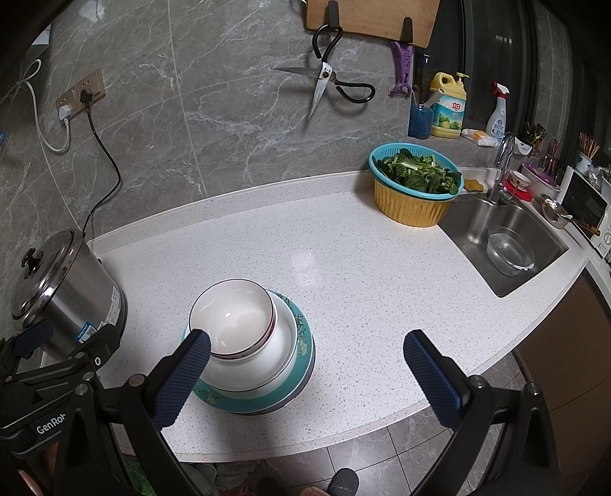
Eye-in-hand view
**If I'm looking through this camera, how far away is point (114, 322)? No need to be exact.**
About 33 centimetres from the camera.

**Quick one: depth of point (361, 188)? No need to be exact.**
Somewhere near 68 centimetres.

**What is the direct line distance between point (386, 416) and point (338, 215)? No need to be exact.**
Roughly 48 centimetres in a straight line.

